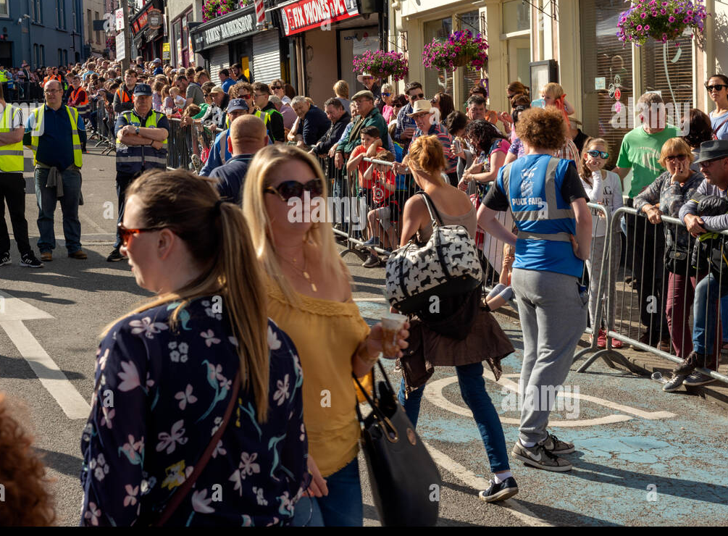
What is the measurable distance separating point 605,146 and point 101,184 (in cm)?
1325

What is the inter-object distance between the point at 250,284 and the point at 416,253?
2.19m

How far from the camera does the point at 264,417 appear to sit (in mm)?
2394

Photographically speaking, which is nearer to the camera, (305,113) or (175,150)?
(305,113)

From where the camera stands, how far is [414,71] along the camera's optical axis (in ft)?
67.7

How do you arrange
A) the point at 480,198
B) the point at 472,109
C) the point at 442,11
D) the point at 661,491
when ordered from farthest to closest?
the point at 442,11 > the point at 472,109 > the point at 480,198 > the point at 661,491

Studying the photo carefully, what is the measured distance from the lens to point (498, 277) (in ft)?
33.4

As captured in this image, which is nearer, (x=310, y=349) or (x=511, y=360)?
(x=310, y=349)

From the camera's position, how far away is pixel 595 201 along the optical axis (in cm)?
878

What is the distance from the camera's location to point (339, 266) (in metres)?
3.38

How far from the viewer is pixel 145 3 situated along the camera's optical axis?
49.2 m

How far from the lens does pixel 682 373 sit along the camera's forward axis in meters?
7.20

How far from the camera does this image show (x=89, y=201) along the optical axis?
57.6 feet

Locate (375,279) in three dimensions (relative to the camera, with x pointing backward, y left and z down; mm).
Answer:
(-11073, -126, 123)

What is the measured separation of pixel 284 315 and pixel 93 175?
19.2 metres

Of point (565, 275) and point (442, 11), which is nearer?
point (565, 275)

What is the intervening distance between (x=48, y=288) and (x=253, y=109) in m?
4.61

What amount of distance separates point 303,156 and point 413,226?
254 centimetres

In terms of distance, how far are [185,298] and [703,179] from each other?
612 cm

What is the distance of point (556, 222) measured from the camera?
5.68 meters

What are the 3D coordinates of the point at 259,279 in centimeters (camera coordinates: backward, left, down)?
(-248, 26, 3)

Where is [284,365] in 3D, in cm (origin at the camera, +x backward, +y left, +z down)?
(-251, 20, 24)

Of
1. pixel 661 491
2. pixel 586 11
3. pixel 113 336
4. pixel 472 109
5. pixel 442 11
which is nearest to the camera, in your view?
pixel 113 336
